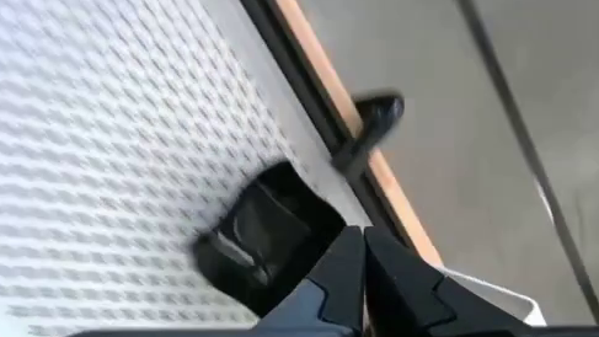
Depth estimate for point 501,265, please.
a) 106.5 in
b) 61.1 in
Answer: b
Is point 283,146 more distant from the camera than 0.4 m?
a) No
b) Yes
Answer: a
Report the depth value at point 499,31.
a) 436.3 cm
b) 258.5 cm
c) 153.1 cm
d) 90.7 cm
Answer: c
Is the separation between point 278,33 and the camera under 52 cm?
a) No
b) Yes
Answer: b
